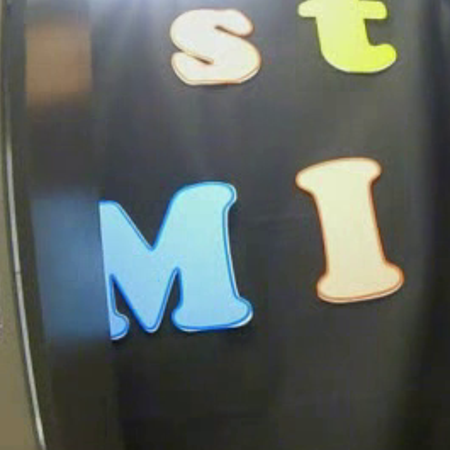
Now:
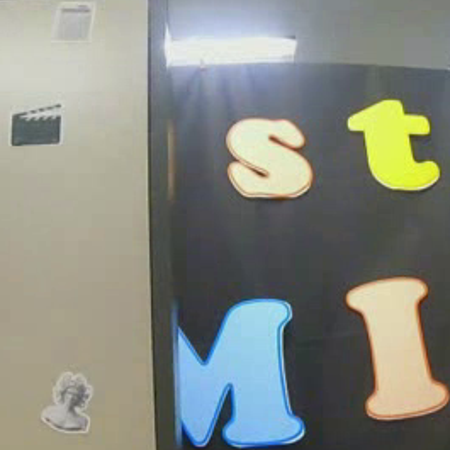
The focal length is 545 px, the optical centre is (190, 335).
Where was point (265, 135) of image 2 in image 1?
[211, 24]
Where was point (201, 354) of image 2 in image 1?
[148, 238]
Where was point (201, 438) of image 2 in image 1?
[151, 324]
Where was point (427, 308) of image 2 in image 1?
[380, 188]
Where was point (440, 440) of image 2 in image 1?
[396, 323]
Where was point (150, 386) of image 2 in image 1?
[12, 270]
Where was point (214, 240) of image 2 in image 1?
[157, 128]
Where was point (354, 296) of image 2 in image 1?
[304, 177]
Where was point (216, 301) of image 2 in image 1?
[161, 186]
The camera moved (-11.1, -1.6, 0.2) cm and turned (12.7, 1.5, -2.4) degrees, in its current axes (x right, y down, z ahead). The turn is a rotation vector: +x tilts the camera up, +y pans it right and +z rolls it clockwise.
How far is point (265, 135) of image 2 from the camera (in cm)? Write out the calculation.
Match in image 1: (211, 24)
Lens distortion: too large to triangulate
Depth ~ 103.1 cm
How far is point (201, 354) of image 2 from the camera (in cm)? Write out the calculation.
Match in image 1: (148, 238)
Lens distortion: too large to triangulate
Depth ~ 92.1 cm
